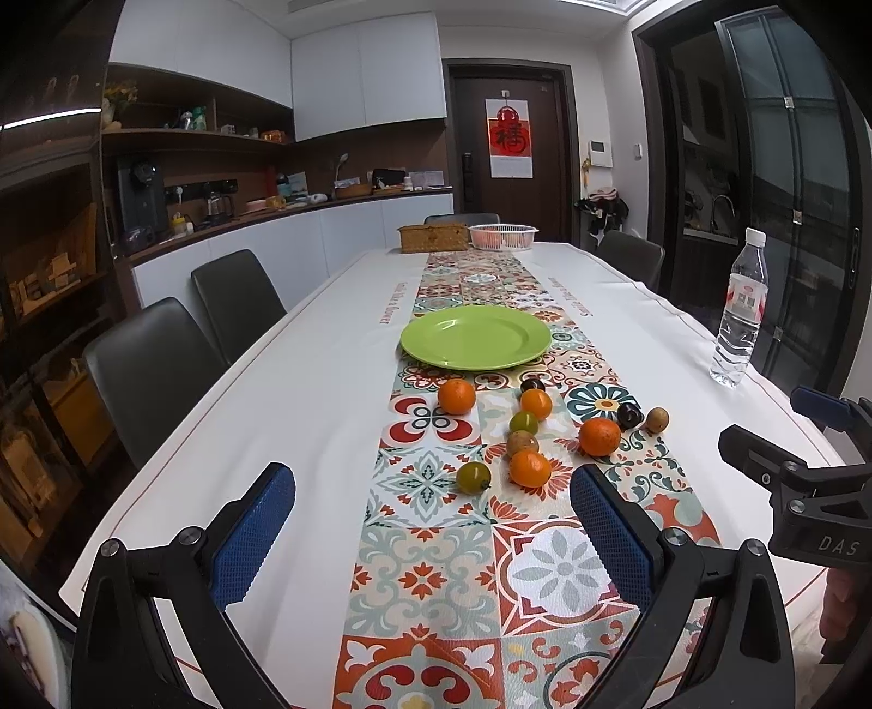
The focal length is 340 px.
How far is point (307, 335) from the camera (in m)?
0.574
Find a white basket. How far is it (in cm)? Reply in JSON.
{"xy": [489, 237], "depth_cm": 109.8}
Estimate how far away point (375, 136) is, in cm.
190.6
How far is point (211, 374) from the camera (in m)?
0.764
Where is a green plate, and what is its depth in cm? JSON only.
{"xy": [470, 338], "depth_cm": 49.5}
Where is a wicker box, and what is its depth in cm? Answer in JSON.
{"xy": [419, 237], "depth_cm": 116.0}
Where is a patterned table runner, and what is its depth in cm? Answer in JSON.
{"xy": [479, 601], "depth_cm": 17.5}
